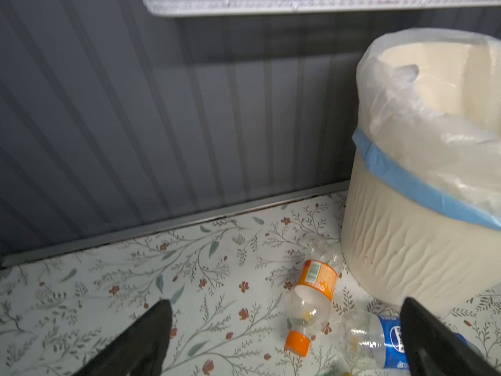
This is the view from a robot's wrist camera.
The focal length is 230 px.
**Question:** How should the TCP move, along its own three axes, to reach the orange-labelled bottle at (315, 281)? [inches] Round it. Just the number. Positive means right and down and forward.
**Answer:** (+2, +7, +7)

